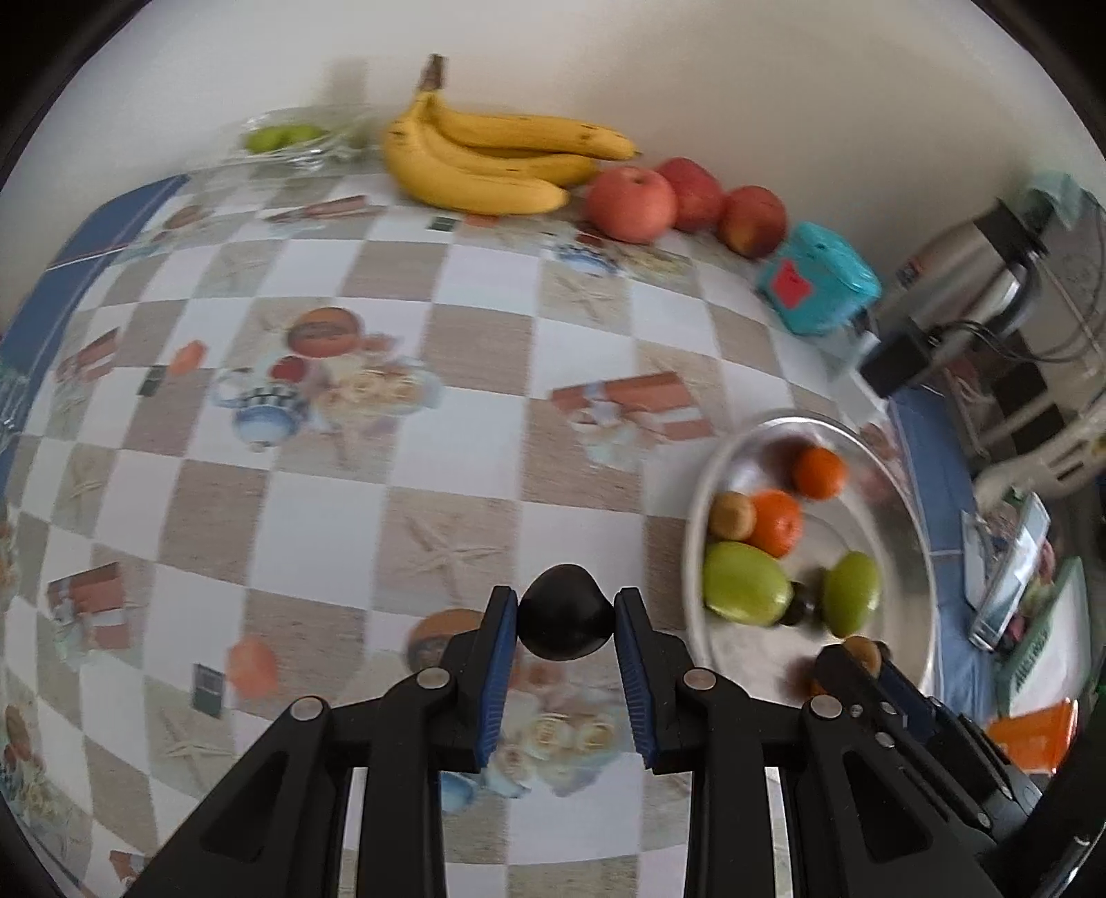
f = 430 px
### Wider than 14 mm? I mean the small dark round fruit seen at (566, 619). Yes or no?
Yes.

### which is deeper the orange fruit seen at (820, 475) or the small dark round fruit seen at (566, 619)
The orange fruit sits farther back.

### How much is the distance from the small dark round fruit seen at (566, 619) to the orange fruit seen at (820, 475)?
21.1 cm or so.

